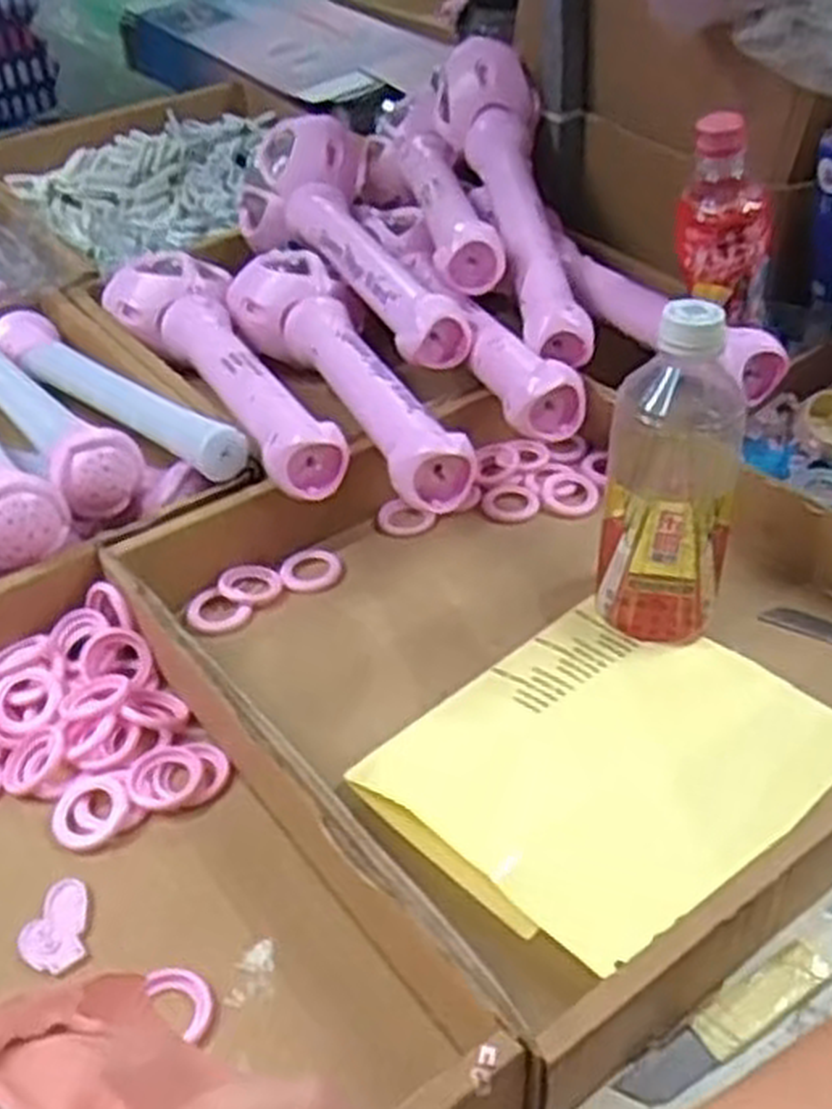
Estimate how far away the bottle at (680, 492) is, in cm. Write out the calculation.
Opposite edges: (695, 298), (649, 642)
Actual size ≈ 18.3 cm
Size in the image = √((695 - 649)² + (642 - 298)²) = 347 px
Focal length ≈ 1070 px
Distance = focal length × actual size / size in the image = 1070 × 18.3 / 347 = 56.4 cm
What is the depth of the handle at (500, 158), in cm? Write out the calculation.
Opposite edges: (472, 36), (553, 358)
Actual size ≈ 25.0 cm
Size in the image = √((553 - 472)² + (358 - 36)²) = 332 px
Distance = focal length × actual size / size in the image = 1070 × 25.0 / 332 = 80.6 cm
